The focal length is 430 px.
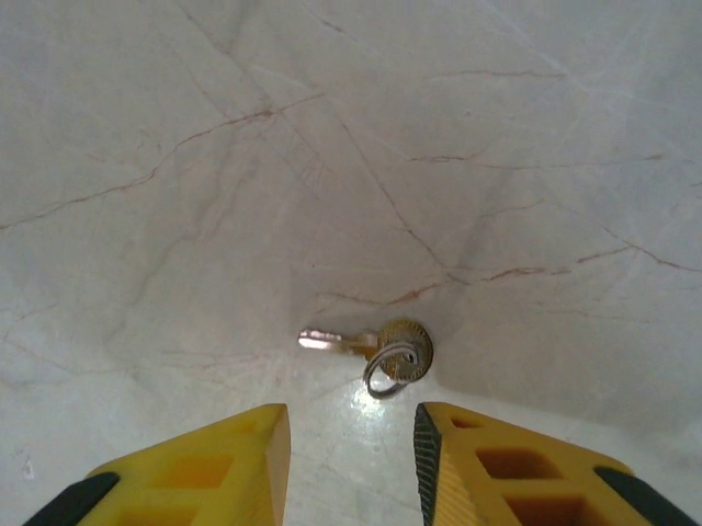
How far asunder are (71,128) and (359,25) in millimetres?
82

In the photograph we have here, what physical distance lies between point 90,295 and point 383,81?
0.104 metres

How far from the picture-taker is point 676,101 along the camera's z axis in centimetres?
7.8

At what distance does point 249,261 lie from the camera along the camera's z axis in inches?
4.35

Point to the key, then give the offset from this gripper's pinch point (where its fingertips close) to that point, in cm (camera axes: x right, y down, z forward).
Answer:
[368,344], offset (0.4, -1.5, 1.4)

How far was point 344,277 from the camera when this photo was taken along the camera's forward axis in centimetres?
10.4

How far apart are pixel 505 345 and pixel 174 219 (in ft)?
0.290

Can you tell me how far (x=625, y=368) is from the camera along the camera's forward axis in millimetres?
92

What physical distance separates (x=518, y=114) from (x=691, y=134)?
31mm

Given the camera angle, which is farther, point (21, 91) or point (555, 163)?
point (21, 91)

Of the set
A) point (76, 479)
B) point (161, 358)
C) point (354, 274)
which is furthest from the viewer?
point (76, 479)

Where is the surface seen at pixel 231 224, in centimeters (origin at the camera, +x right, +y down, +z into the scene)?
(-2.9, -1.0, 10.9)

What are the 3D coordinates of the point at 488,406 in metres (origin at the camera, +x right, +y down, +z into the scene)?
(0.034, 0.034, 0.103)

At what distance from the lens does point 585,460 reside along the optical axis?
65 millimetres

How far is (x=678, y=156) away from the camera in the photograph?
80 mm

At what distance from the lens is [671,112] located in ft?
0.257

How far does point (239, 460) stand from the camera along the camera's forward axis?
0.219 ft
